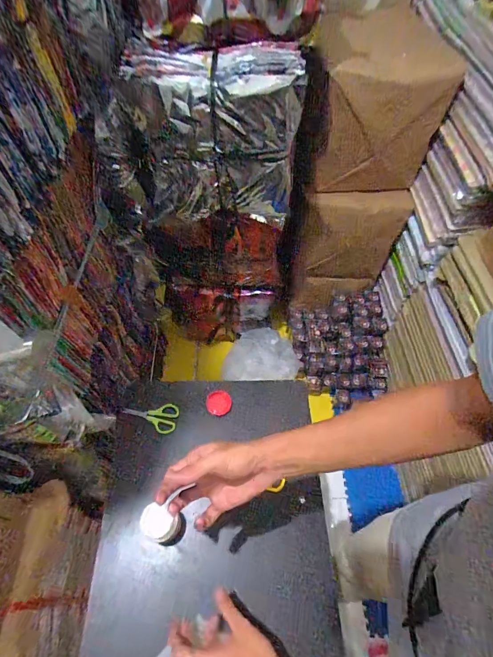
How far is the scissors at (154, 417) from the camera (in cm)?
71.0
